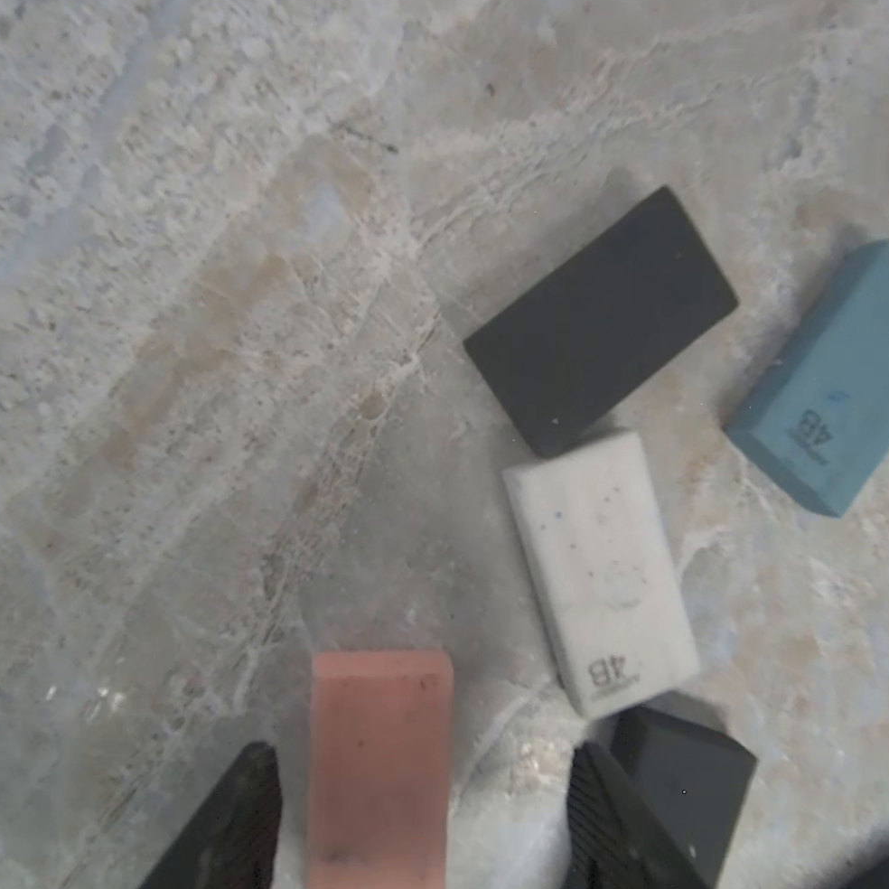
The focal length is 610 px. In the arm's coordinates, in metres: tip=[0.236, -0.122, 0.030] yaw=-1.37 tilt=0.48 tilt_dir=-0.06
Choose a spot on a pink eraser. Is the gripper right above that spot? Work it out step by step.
Pink eraser: at (380, 792)
Spot straight below the gripper: (422, 741)
Error right in the image ≈ -0.007 m
Error up in the image ≈ -0.008 m
Image right, in the arm's axes = (cos(yaw), sin(yaw)) = (cos(-1.37), sin(-1.37)) = (0.199, -0.980)
Image up, in the arm's axes = (-sin(yaw), cos(yaw)) = (0.980, 0.199)
Move = error right × image right + error up × image up = -0.007 × (0.199, -0.980) + (-0.008) × (0.980, 0.199) = (-0.009, 0.005) m
Goal = tip + move = (0.236, -0.122) + (-0.009, 0.005) = (0.227, -0.117) m
Distance to move = √((-0.009)² + 0.005²) = 0.010 m
Lined up (within 0.02 m)? 0.010 < 0.02, so yes
